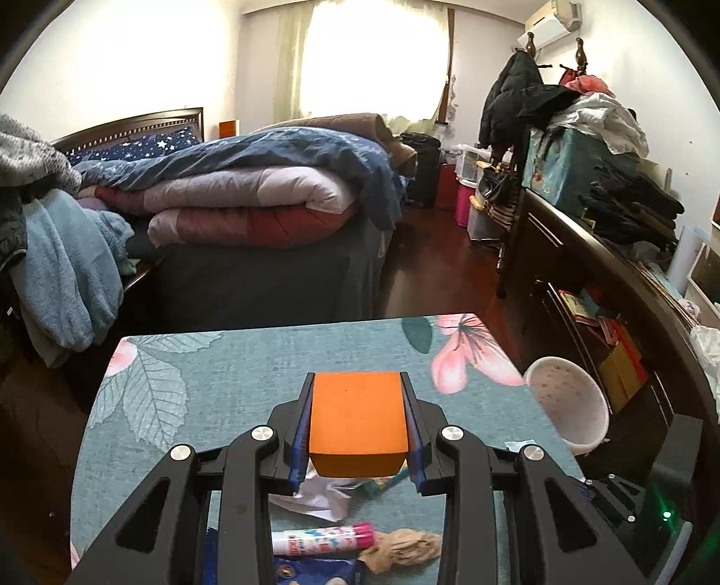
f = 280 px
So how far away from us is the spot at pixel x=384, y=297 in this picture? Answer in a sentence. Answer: The distance between the lens and the spot at pixel x=384, y=297 is 53.9 inches.
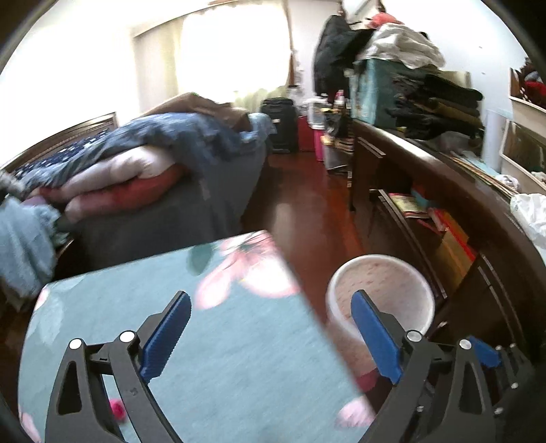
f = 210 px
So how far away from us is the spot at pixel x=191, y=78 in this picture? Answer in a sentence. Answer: The distance between the lens and the spot at pixel x=191, y=78 is 89.5 inches.
